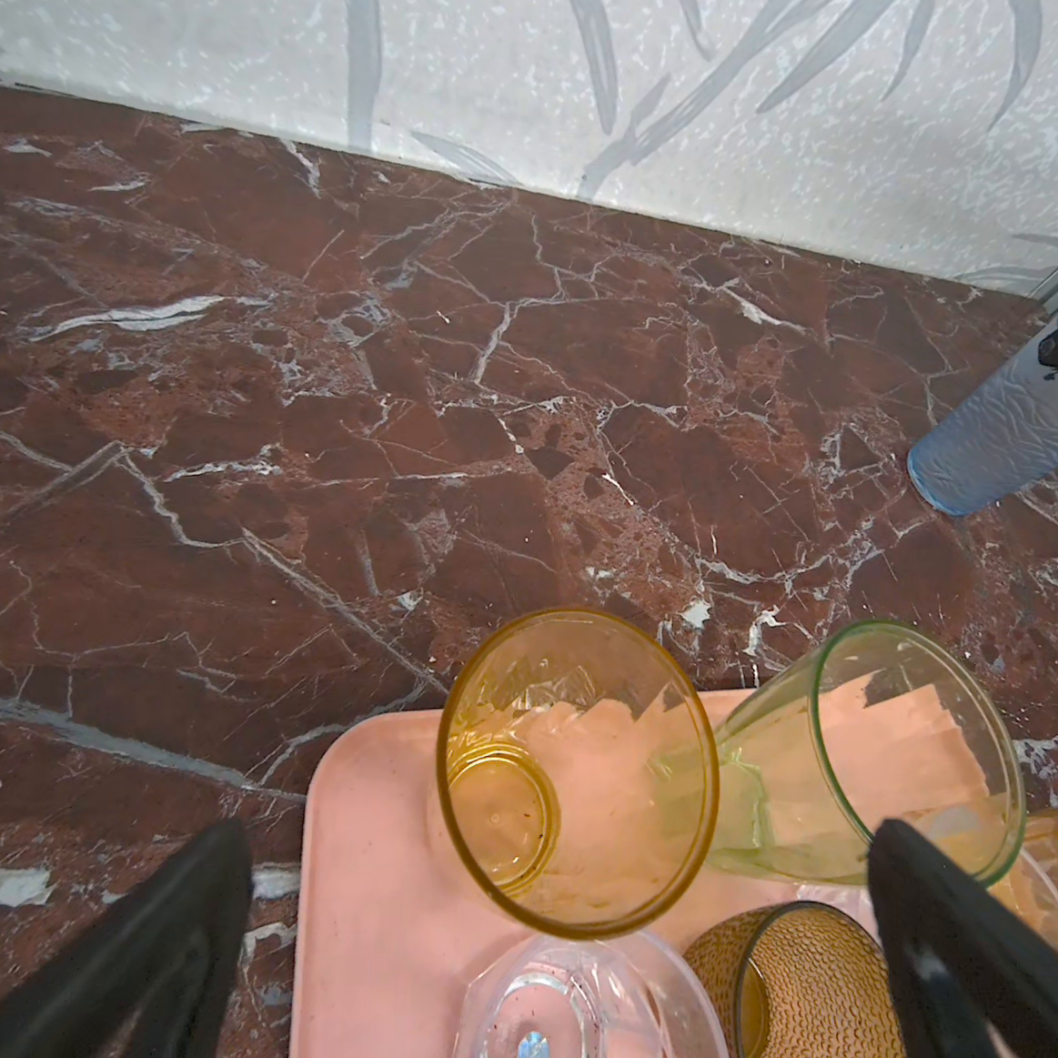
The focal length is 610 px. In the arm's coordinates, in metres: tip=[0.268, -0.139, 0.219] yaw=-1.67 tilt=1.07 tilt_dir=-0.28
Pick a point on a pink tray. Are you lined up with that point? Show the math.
Pink tray: at (401, 931)
Going straight down, the gripper lands at: (471, 894)
Error right in the picture ≈ -0.002 m
Error up in the picture ≈ -0.005 m
Picture right, in the arm's axes = (cos(yaw), sin(yaw)) = (cos(-1.67), sin(-1.67)) = (-0.099, -0.995)
Picture up, in the arm's axes = (-sin(yaw), cos(yaw)) = (0.995, -0.099)
Move = error right × picture right + error up × picture up = -0.002 × (-0.099, -0.995) + (-0.005) × (0.995, -0.099) = (-0.005, 0.002) m
New position = tip + move = (0.268, -0.139) + (-0.005, 0.002) = (0.263, -0.137) m
Length of the move = √((-0.005)² + 0.002²) = 0.005 m
Lined up (within 0.02 m)? 0.005 < 0.02, so yes
